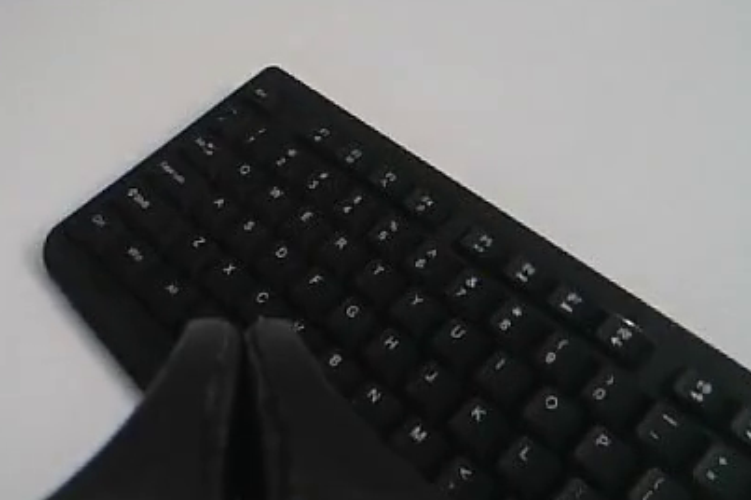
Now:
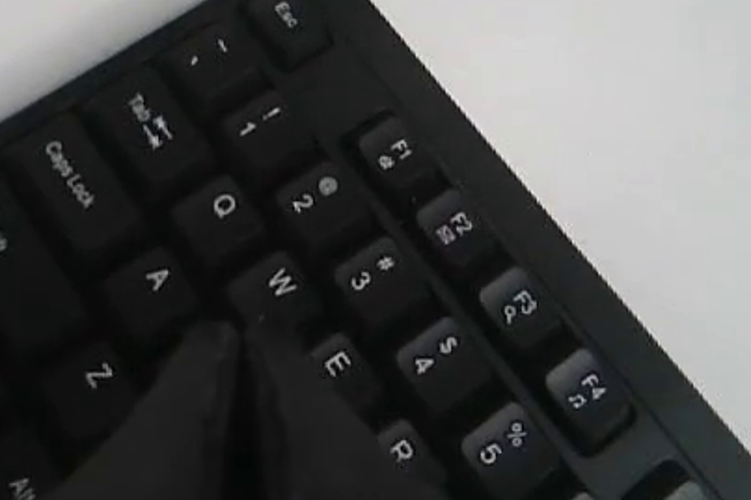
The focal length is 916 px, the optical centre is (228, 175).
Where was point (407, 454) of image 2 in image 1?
[345, 245]
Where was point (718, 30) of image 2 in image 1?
[496, 70]
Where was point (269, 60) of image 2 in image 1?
[257, 113]
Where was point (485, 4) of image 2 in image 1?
[371, 83]
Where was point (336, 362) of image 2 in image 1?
[306, 218]
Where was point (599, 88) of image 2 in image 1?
[436, 106]
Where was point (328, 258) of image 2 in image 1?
[297, 181]
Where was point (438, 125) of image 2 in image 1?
[342, 121]
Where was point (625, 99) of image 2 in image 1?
[450, 108]
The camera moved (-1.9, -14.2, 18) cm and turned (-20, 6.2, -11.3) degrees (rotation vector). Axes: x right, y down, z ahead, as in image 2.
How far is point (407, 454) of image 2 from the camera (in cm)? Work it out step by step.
In image 1: (345, 245)
Lens distortion: small
Corrected for the turn = (345, 245) rotated by (20, -6.2, 11.3) degrees = (263, -66)
Disparity in y = -66 - 454 = -520 px
Pixels from centre = -66 - 175 = -241 px
Depth = (focal length * move down - pixels from centre * move ahead) / disparity = (916 * (-14.2) - (-241) * 18) / (-520) = (-13007.2 - (-4338)) / (-520) = -8669.2 / (-520) = 16.7 cm
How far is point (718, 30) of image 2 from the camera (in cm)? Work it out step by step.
In image 1: (496, 70)
Lens distortion: small
Corrected for the turn = (496, 70) rotated by (20, -6.2, 11.3) degrees = (461, -220)
Disparity in x = 461 - 718 = -257 px
Pixels from centre = 461 - 228 = 233 px
Depth = (focal length * move right - pixels from centre * move ahead) / disparity = (916 * (-1.9) - 233 * 18) / (-257) = (-1740.4 - 4194) / (-257) = -5934.4 / (-257) = 23.1 cm
